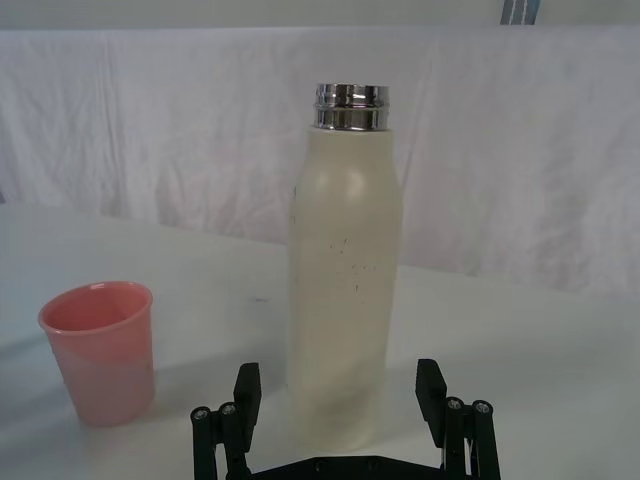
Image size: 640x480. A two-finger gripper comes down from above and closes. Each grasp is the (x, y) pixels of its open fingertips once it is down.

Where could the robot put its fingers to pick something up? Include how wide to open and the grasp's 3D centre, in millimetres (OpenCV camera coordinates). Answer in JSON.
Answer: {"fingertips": [[28, 361], [171, 323]], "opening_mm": 90, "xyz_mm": [-153, 66, 275]}

